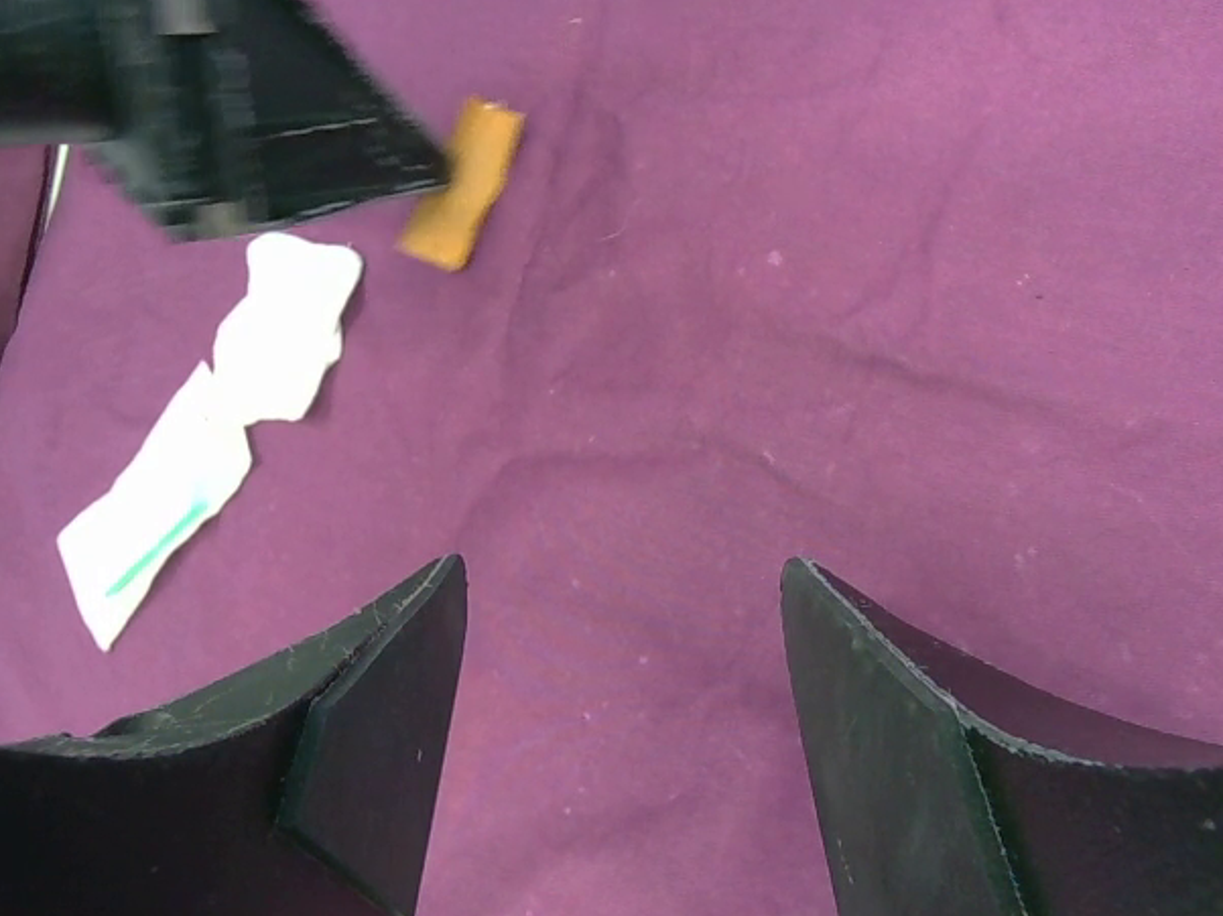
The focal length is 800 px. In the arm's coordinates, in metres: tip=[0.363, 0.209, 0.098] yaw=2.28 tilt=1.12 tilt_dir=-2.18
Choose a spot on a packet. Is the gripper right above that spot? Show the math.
Packet: at (208, 439)
Where the gripper would land: (762, 593)
Error right in the picture ≈ -0.232 m
Error up in the picture ≈ 0.067 m
Picture right, in the arm's axes = (cos(yaw), sin(yaw)) = (cos(2.28), sin(2.28)) = (-0.651, 0.759)
Picture up, in the arm's axes = (-sin(yaw), cos(yaw)) = (-0.759, -0.651)
Move = error right × picture right + error up × picture up = -0.232 × (-0.651, 0.759) + 0.067 × (-0.759, -0.651) = (0.100, -0.220) m
New position = tip + move = (0.363, 0.209) + (0.100, -0.220) = (0.463, -0.011) m
Length of the move = √(0.100² + (-0.220)²) = 0.242 m
Lined up (within 0.02 m)? 0.242 ≥ 0.02, so no
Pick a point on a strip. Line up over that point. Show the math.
Strip: at (464, 181)
Where the gripper would land: (762, 593)
Error right in the picture ≈ -0.094 m
Error up in the picture ≈ 0.140 m
Picture right, in the arm's axes = (cos(yaw), sin(yaw)) = (cos(2.28), sin(2.28)) = (-0.651, 0.759)
Picture up, in the arm's axes = (-sin(yaw), cos(yaw)) = (-0.759, -0.651)
Move = error right × picture right + error up × picture up = -0.094 × (-0.651, 0.759) + 0.140 × (-0.759, -0.651) = (-0.045, -0.162) m
New position = tip + move = (0.363, 0.209) + (-0.045, -0.162) = (0.318, 0.047) m
Length of the move = √((-0.045)² + (-0.162)²) = 0.168 m
Lined up before the move (within 0.02 m)? 0.168 ≥ 0.02, so no
